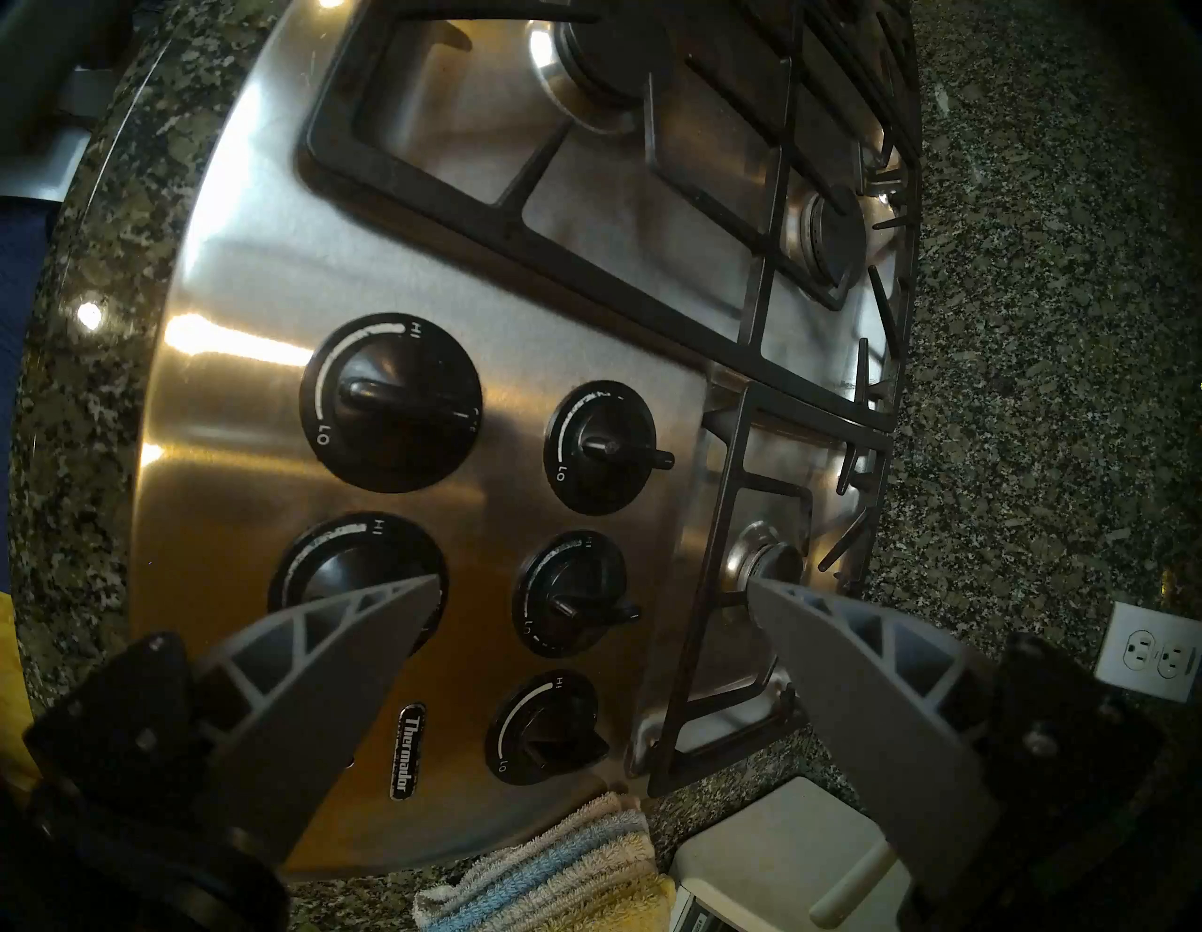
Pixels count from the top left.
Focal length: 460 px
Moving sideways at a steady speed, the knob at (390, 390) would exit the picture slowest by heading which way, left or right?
right
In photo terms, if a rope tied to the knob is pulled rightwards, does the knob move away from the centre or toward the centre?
toward the centre
